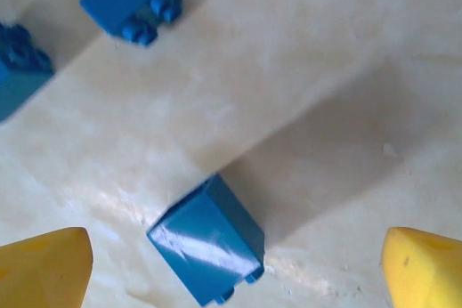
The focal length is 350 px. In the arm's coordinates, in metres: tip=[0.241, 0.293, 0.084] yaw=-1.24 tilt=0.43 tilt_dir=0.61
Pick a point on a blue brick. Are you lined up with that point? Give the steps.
Blue brick: pixel (206, 250)
Going straight down, the gripper lands at: (255, 181)
Error right in the image ≈ -0.017 m
Error up in the image ≈ -0.021 m
Image right, in the arm's axes = (cos(yaw), sin(yaw)) = (cos(-1.24), sin(-1.24)) = (0.325, -0.946)
Image up, in the arm's axes = (-sin(yaw), cos(yaw)) = (0.946, 0.325)
Move = error right × image right + error up × image up = -0.017 × (0.325, -0.946) + (-0.021) × (0.946, 0.325) = (-0.025, 0.009) m
Target = tip + move = (0.241, 0.293) + (-0.025, 0.009) = (0.216, 0.302) m
Distance to move = √((-0.025)² + 0.009²) = 0.027 m
Lined up (within 0.02 m)? 0.027 ≥ 0.02, so no
